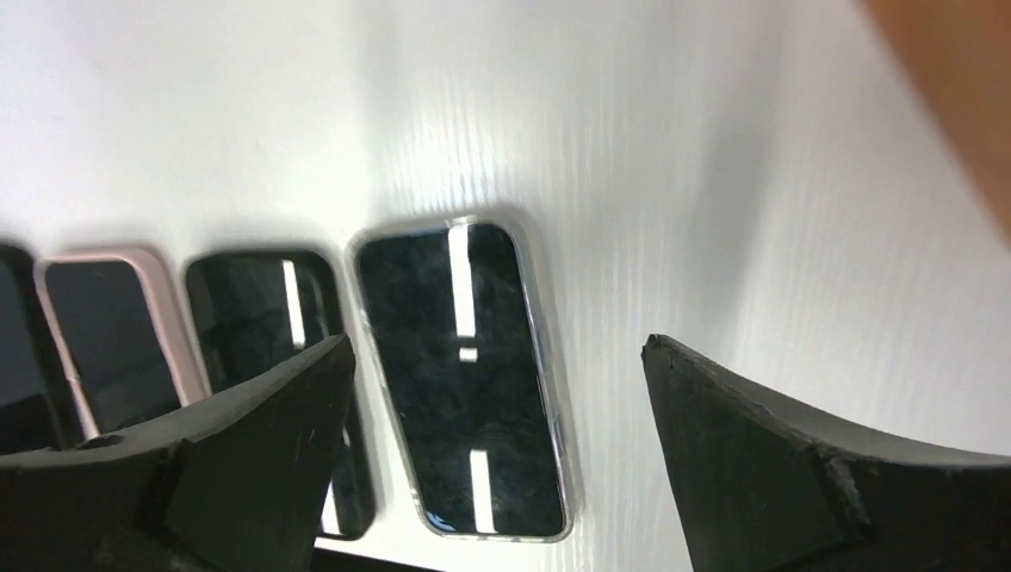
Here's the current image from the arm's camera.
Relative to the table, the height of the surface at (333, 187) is 0 centimeters.
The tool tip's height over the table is 6 centimeters.
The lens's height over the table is 19 centimeters.
